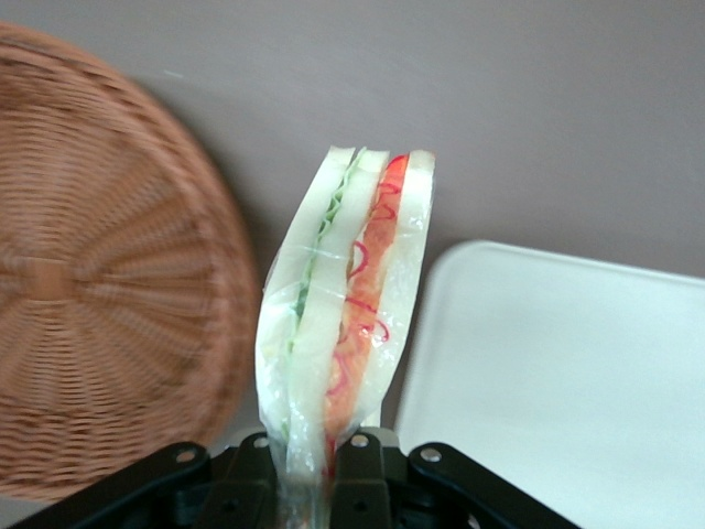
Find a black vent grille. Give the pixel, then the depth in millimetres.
Black vent grille not visible
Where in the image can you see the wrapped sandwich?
(346,320)
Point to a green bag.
Not visible
